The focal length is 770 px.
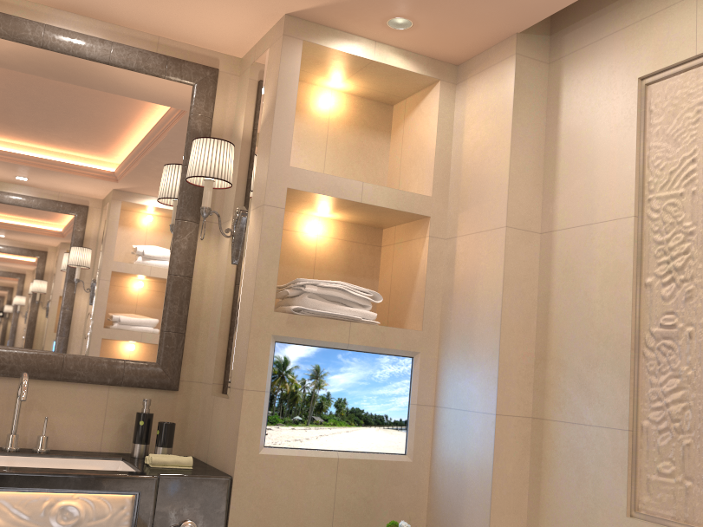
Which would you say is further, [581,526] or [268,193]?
[268,193]

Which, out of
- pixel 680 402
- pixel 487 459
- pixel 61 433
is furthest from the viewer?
pixel 61 433

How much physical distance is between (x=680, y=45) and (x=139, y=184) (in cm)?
195

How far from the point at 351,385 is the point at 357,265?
63 centimetres

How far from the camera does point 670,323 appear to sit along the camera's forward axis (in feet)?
7.32

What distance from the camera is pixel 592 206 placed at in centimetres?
254

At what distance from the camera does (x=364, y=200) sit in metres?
2.86

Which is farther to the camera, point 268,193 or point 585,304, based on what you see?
point 268,193

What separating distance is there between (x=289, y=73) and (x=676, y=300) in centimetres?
150

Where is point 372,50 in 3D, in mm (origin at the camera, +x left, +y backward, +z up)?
(-80, -2942, 820)

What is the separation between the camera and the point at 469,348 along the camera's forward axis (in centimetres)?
277

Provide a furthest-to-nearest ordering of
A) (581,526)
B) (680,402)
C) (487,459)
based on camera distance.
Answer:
(487,459) → (581,526) → (680,402)

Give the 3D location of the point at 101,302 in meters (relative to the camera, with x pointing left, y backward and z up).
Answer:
(0.94, -2.86, -0.15)

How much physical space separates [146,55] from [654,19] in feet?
6.08

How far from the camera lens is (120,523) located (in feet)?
7.71

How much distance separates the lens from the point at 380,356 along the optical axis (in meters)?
2.86

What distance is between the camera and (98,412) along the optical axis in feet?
9.30

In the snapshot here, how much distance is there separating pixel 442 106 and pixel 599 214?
85 cm

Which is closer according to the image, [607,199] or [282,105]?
[607,199]

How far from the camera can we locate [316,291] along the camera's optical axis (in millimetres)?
2741

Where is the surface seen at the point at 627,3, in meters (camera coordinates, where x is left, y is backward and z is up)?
(-0.90, -2.53, 0.85)

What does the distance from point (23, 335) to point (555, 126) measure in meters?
2.04

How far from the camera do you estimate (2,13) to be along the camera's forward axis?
2772 millimetres
